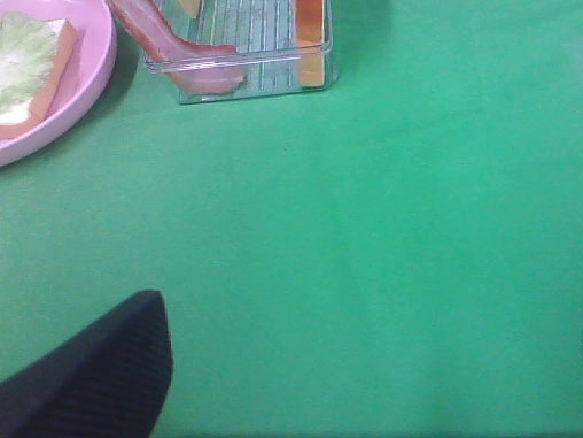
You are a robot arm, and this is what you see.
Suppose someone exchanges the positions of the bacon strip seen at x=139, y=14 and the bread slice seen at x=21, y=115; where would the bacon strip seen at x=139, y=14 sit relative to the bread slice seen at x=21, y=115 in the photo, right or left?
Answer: left
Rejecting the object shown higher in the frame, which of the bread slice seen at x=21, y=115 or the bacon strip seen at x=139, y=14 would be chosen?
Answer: the bread slice
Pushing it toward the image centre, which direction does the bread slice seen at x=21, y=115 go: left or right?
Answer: right
